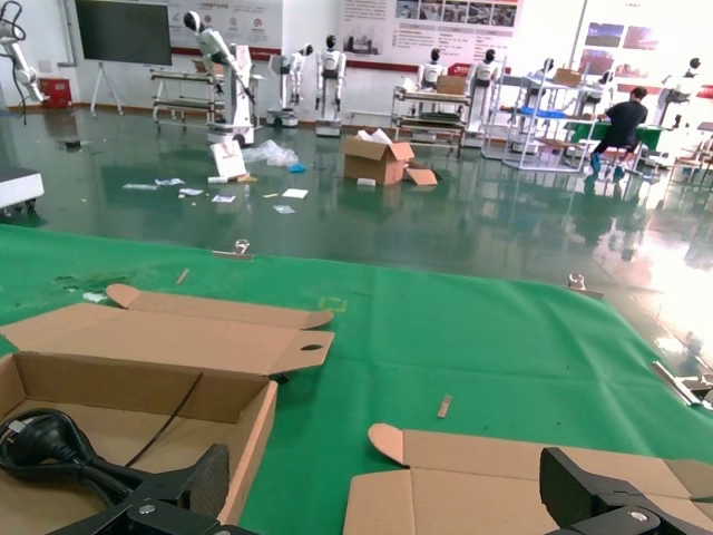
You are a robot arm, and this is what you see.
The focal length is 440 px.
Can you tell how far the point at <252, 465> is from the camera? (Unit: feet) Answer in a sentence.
I'd estimate 1.1 feet.
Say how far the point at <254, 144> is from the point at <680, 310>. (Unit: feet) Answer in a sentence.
My estimate is 14.3 feet.
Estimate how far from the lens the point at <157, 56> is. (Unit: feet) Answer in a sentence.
The depth is 18.6 feet.
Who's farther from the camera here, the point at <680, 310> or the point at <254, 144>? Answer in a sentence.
The more distant is the point at <254, 144>.
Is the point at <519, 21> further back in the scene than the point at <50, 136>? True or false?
True
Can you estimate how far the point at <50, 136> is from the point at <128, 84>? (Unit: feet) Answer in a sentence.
That's roughly 5.3 feet.
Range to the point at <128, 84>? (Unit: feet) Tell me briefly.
Maybe 18.8 feet.
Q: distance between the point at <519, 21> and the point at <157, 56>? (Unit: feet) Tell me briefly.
About 15.2 feet, straight-line.
